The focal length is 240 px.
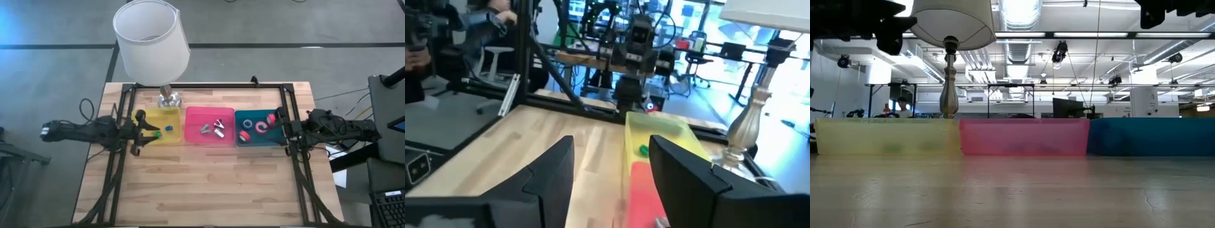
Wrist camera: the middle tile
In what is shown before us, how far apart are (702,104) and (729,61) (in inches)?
38.92

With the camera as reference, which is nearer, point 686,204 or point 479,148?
point 686,204

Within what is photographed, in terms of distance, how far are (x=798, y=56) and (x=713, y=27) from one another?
1.328 m

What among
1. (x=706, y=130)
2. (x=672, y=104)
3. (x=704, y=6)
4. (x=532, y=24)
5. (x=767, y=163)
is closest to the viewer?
(x=532, y=24)

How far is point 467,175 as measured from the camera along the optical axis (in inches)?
18.03

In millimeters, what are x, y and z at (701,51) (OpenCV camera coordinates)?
(1418, -946, 3617)

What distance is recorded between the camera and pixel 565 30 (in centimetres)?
221.9

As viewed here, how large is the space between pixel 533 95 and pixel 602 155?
39.2 centimetres

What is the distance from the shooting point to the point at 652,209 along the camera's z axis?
1.532ft

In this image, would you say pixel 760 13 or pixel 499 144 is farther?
pixel 499 144

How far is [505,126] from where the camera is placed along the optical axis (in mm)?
657

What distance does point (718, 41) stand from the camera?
4.101 metres

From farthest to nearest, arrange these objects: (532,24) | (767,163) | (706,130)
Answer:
(767,163), (706,130), (532,24)

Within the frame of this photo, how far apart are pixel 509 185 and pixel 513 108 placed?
762mm

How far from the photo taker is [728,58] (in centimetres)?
372.2

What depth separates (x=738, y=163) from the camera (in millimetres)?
552

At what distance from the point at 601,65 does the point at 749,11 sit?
1354 millimetres

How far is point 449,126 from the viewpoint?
23.72 inches

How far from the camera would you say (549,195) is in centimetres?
6.5

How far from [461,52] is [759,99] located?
2.895 feet

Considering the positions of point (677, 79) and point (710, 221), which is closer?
point (710, 221)

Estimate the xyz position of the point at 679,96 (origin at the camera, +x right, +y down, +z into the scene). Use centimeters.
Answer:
(112.4, -28.6, 375.2)

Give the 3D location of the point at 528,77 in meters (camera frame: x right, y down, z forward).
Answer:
(-0.269, -0.125, 0.781)
